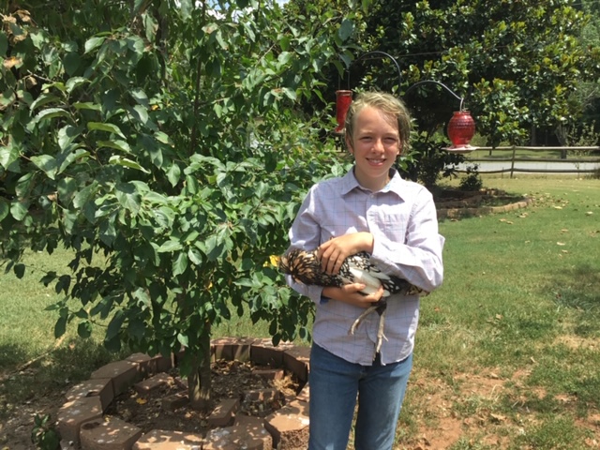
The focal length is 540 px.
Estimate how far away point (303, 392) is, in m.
3.220
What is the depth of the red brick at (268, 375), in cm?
369.9
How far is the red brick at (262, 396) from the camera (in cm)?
335.4
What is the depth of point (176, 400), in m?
3.355
